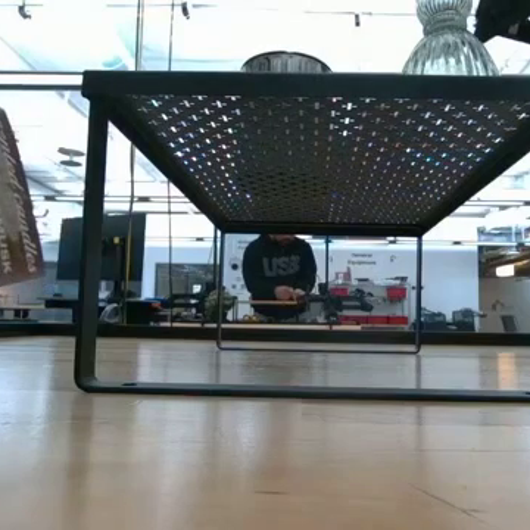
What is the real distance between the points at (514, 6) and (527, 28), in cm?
8.9
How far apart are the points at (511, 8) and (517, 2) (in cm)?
0.8
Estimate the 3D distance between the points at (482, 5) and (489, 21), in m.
0.03
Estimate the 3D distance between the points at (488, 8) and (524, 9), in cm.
5.3
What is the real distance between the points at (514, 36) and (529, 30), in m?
0.02
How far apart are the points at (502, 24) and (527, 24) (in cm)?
9.9
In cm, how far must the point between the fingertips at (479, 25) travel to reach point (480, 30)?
1.0
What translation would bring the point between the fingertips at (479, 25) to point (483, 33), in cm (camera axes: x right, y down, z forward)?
0.6, 0.3, 0.7
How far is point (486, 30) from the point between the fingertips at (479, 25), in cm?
1.1
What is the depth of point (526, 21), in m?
0.48
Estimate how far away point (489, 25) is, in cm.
40.2
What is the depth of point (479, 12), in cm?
38.3
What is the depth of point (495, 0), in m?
0.38
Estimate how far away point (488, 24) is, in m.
0.40
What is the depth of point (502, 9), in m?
0.41
